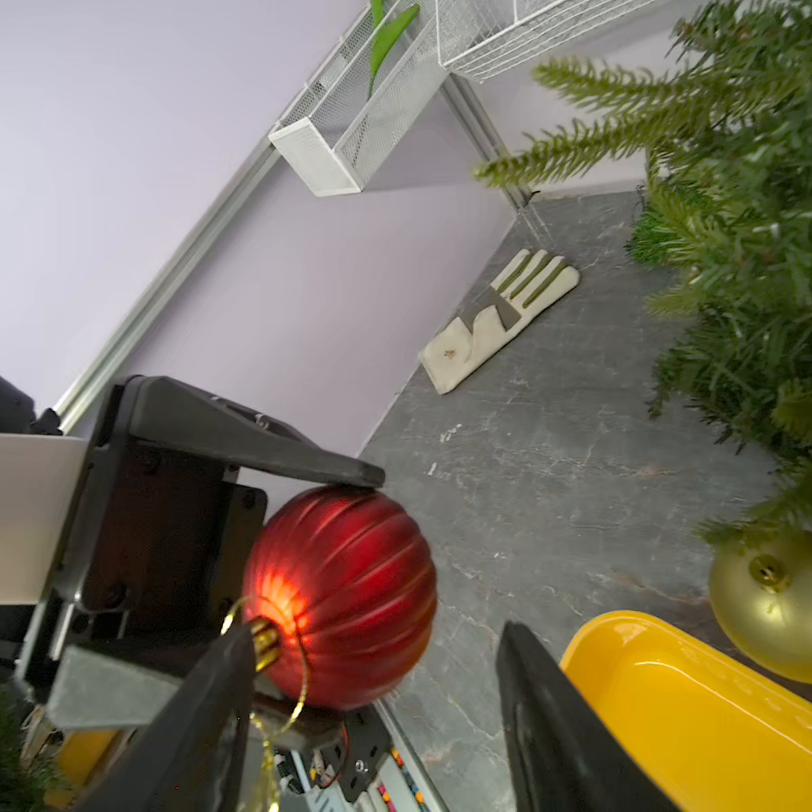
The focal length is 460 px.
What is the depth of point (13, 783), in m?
0.60
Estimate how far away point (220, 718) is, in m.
0.08
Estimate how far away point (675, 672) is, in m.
0.35
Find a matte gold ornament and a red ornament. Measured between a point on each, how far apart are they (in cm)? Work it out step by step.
Matte gold ornament: at (802, 611), depth: about 17.3 cm
Red ornament: at (346, 599), depth: about 10.8 cm
Gap across the image: about 17.3 cm
Depth gap = 17.3 - 10.8 = 6.5 cm
Distance = sqrt(gap across the image^2 + depth gap^2) = sqrt(17.3^2 + 6.5^2) = 18.5 cm
